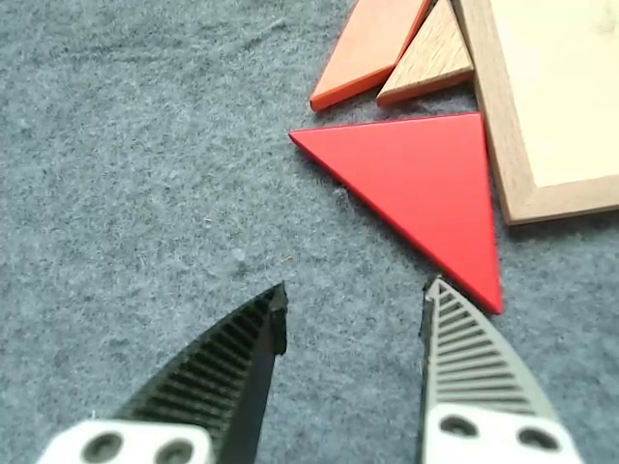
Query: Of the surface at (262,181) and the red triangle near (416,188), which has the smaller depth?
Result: The red triangle near (416,188).
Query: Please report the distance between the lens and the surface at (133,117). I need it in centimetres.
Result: Roughly 18.9 cm.
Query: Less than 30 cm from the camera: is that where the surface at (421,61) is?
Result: Yes.
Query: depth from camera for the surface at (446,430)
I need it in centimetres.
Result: Roughly 7.8 cm.
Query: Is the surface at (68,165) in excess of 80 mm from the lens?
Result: Yes.
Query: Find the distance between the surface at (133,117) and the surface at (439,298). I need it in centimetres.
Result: Roughly 14.7 cm.
